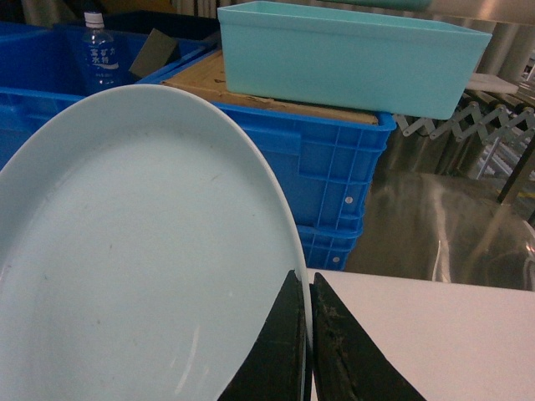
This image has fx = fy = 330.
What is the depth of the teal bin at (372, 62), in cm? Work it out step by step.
True span ≈ 31.0 cm
Edges: (222, 44), (470, 74)
Span in the image = √((470 − 222)² + (74 − 44)²) = 250 px
Distance from the camera = focal length × true span ÷ span in the image = 330 × 31.0 ÷ 250 = 40.9 cm
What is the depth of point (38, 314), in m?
0.146
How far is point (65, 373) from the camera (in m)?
0.133
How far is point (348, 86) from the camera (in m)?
0.429
